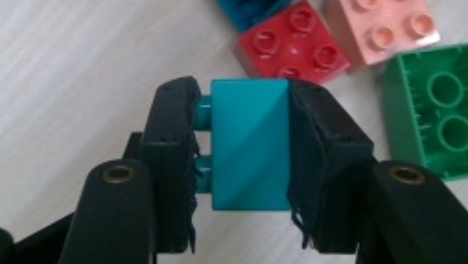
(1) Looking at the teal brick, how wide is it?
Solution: Roughly 0.7 inches.
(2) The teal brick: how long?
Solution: Roughly 1.2 inches.
